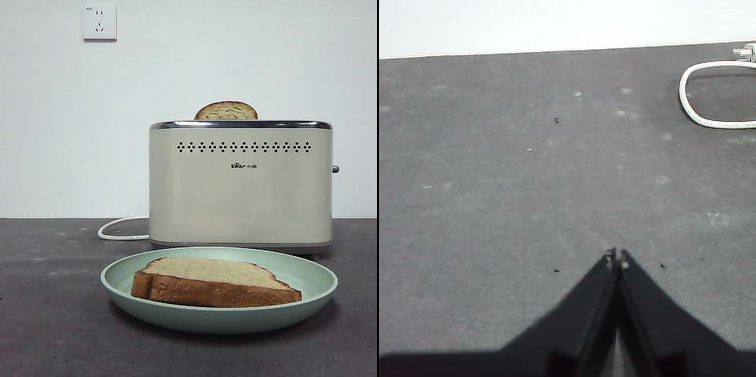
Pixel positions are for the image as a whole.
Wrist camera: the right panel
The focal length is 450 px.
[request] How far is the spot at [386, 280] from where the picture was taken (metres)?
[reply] About 0.315 m
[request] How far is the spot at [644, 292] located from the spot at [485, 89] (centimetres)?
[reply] About 55.2 cm
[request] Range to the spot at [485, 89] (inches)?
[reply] About 24.2 in
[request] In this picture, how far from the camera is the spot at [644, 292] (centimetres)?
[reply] About 10.1 cm
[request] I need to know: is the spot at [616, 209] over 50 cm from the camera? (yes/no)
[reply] No
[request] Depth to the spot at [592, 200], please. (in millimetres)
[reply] About 375 mm
